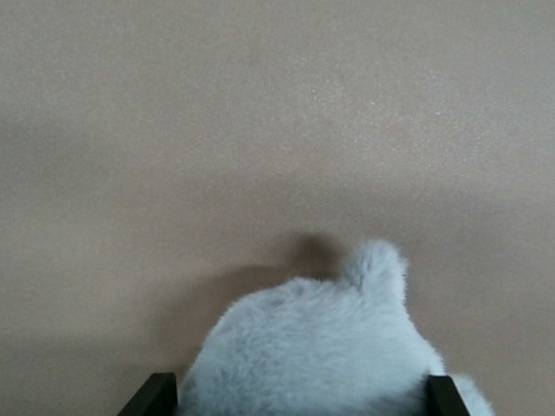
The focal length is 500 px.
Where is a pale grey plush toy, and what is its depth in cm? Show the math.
Location: (314, 371)
Edge pixels: (184, 381), (425, 381)
Size in the image = 425 - 184 = 241 px
Actual size: about 7.0 cm
Distance from the camera = focal length * actual size / size in the image = 500 * 7.0 / 241 = 14.5 cm
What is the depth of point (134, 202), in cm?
16.0
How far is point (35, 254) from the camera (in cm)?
15.4
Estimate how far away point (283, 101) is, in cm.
17.0
